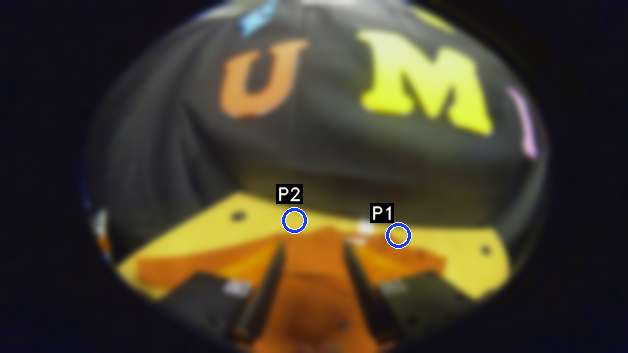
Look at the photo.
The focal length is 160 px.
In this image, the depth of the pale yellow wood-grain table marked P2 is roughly 47.8 centimeters.
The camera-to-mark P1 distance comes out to 40.0 centimeters.
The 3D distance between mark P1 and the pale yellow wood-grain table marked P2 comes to 32.9 centimeters.
